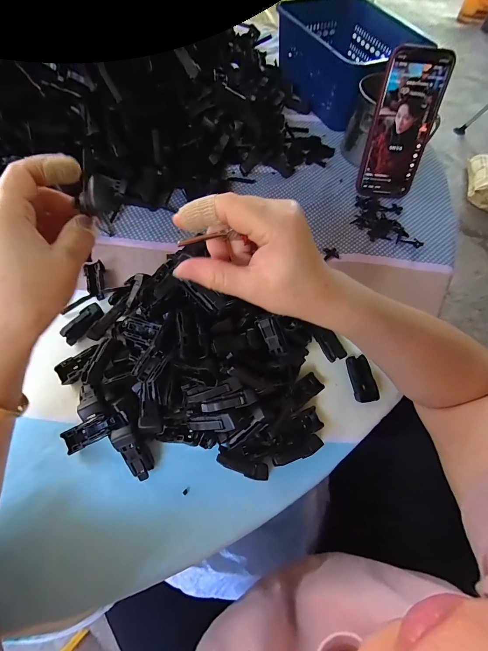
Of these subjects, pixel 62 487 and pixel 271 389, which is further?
pixel 62 487

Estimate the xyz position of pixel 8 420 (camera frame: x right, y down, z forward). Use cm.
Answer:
(-16.2, 6.5, 20.7)

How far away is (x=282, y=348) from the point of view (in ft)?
0.869

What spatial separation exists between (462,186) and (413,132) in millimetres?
1933

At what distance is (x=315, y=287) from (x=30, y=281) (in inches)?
7.08

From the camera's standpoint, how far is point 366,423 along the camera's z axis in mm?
293

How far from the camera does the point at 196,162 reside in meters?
0.412

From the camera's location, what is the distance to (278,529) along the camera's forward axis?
1.573 feet

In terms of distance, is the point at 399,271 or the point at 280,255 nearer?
the point at 280,255

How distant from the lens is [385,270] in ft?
1.232

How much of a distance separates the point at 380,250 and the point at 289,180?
0.171m

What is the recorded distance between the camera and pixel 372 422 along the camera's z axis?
0.963 feet

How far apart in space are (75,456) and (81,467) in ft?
0.034

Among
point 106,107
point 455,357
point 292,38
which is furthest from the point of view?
point 292,38

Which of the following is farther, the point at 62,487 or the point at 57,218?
the point at 62,487

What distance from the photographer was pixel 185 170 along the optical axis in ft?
1.352

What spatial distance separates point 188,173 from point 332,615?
487 millimetres

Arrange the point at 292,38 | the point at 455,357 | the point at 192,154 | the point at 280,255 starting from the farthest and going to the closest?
1. the point at 292,38
2. the point at 192,154
3. the point at 455,357
4. the point at 280,255

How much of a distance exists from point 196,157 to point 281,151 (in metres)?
0.147

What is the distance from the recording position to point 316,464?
0.277 meters

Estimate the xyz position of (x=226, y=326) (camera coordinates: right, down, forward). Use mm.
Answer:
(-14, 1, 246)

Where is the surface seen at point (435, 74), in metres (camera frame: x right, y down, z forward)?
(0.232, -0.304, 0.363)

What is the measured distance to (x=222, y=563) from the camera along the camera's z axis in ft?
1.213
